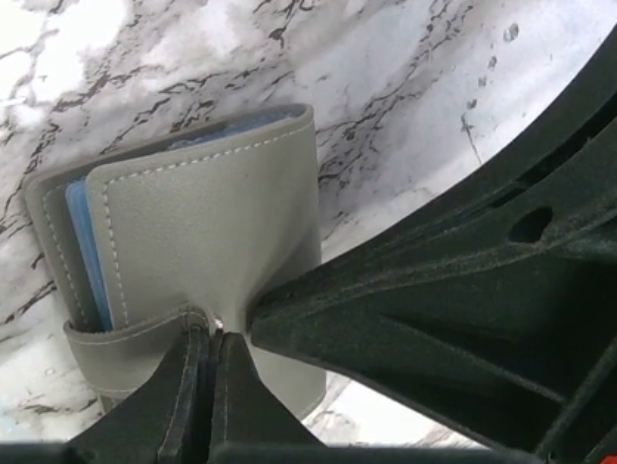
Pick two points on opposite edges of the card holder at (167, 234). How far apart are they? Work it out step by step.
Real size ~ 7.6 cm
Edges: (60, 292), (317, 214)
Apparent size = sqrt((317 - 60)**2 + (292 - 214)**2) = 269 px
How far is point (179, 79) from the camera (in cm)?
15.4
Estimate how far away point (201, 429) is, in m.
0.084
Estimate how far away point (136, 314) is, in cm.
14.8
